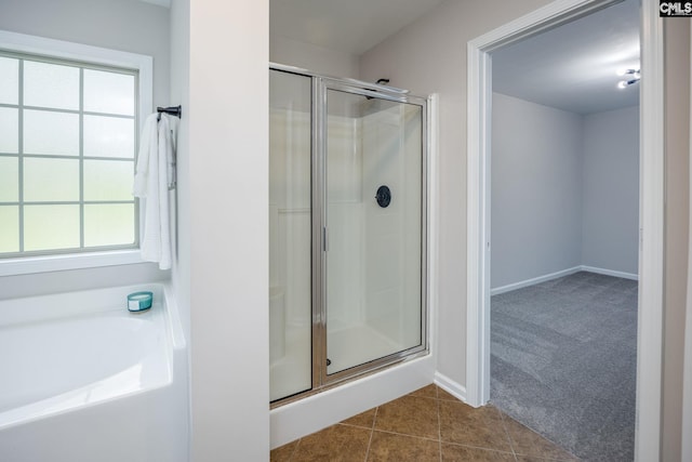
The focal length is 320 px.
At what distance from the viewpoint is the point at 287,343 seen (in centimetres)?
185

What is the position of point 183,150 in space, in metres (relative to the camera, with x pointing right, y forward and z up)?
(-0.72, 1.41, 0.35)

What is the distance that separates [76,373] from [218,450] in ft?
3.84

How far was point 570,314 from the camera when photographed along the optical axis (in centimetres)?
351

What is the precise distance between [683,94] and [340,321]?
1.97 metres

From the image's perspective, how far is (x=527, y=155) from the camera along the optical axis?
4484 mm

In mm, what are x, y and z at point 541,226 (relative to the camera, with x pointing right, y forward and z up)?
(2868, 4711, 64)

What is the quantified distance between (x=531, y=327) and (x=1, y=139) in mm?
4397

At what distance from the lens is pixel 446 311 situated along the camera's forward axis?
2170 mm

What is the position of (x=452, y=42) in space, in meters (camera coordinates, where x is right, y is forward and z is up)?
(0.68, 2.05, 1.21)

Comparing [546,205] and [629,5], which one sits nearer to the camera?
[629,5]

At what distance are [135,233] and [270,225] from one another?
4.11 ft

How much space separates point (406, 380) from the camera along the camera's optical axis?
2.11m

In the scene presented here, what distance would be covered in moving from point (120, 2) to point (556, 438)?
146 inches

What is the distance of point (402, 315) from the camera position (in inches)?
93.4

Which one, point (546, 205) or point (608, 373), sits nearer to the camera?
point (608, 373)

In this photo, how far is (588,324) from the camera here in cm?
323

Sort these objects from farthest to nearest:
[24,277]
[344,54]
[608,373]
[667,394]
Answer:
[344,54] > [608,373] > [24,277] > [667,394]

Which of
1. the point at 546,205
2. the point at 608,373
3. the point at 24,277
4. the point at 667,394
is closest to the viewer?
the point at 667,394

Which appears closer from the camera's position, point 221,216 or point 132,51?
point 221,216

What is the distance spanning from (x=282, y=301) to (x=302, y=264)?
24 cm

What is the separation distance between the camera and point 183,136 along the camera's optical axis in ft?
4.63

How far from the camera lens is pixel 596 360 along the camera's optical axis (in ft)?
8.20
